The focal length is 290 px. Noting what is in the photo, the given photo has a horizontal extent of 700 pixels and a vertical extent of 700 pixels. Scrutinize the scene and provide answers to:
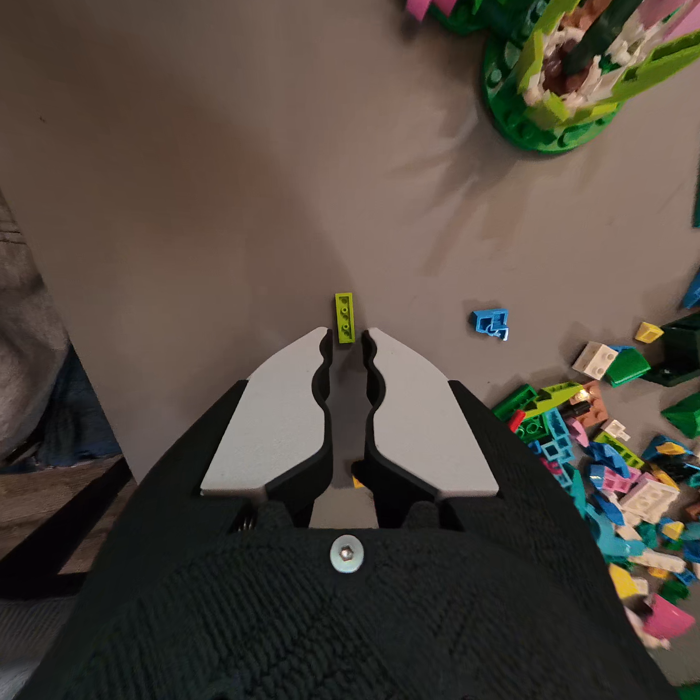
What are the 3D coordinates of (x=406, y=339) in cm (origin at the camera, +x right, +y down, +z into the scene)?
(2.9, -0.5, 15.0)

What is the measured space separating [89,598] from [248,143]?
0.505ft

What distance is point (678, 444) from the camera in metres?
0.162

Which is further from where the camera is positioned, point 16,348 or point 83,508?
point 83,508

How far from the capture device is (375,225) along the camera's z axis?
0.138m

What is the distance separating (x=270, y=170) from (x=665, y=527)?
0.952ft

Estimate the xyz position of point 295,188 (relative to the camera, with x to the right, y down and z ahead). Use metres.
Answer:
(-0.025, -0.073, 0.133)

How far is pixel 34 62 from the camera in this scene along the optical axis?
120mm

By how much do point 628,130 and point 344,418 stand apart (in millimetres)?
188

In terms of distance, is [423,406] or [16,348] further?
[16,348]

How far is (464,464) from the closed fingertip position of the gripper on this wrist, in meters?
0.088

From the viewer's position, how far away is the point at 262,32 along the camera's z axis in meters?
0.120

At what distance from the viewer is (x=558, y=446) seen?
16.2 cm

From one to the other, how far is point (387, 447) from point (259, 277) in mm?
105

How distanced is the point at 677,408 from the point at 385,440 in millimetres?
188

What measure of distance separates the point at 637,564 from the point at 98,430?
1.443 ft

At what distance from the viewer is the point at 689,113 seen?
13.1 cm

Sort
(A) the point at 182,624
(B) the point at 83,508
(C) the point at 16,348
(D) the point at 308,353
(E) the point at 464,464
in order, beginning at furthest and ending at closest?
1. (B) the point at 83,508
2. (C) the point at 16,348
3. (D) the point at 308,353
4. (E) the point at 464,464
5. (A) the point at 182,624

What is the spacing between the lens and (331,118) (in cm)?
12.8

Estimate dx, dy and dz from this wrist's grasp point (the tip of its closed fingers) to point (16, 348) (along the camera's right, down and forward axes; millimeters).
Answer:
(-214, 7, 45)

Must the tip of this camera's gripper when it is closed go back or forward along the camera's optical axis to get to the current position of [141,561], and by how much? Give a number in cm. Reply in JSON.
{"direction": "back", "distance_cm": 9.2}

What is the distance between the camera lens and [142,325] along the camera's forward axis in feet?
0.474

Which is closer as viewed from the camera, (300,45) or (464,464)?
(464,464)

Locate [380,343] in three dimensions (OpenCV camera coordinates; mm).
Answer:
(12, -2, 114)

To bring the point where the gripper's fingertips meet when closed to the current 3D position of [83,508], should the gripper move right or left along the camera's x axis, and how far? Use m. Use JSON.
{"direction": "left", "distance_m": 0.301}

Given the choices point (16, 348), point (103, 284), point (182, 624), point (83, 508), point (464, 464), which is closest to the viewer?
point (182, 624)

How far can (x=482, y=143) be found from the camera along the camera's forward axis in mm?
132
